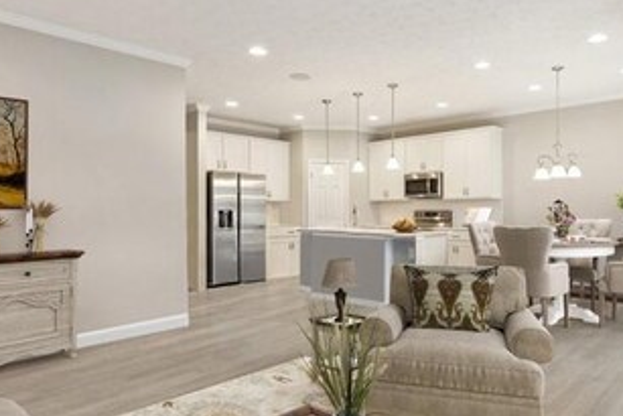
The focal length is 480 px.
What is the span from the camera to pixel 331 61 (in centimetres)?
505

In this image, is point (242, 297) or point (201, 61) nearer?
point (201, 61)

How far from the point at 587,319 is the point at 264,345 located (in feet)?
11.0

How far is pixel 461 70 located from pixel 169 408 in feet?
13.9

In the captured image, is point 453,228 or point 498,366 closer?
point 498,366

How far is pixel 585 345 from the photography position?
13.3 ft

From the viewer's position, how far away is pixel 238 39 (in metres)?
4.53

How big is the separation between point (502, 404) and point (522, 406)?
0.10m

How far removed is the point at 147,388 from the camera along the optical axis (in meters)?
3.62

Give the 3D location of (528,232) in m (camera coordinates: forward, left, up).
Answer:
(4.33, -2.11, -0.24)

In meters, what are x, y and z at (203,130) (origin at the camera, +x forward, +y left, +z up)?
(7.71, 1.51, 1.17)

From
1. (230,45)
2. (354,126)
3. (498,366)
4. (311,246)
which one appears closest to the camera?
(498,366)

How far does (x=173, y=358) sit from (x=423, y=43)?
353cm

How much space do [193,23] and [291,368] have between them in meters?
2.92

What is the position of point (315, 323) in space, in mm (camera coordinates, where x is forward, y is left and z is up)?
(1722, -36, -407)

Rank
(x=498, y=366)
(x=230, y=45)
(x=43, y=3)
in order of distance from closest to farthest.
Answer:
1. (x=498, y=366)
2. (x=43, y=3)
3. (x=230, y=45)

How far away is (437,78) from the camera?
5.54 m

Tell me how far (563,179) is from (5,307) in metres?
6.64

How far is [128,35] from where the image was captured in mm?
4615

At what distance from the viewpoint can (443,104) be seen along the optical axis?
6954 millimetres

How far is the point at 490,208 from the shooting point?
24.8 feet

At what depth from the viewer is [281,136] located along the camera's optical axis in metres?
9.54

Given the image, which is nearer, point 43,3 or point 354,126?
point 43,3
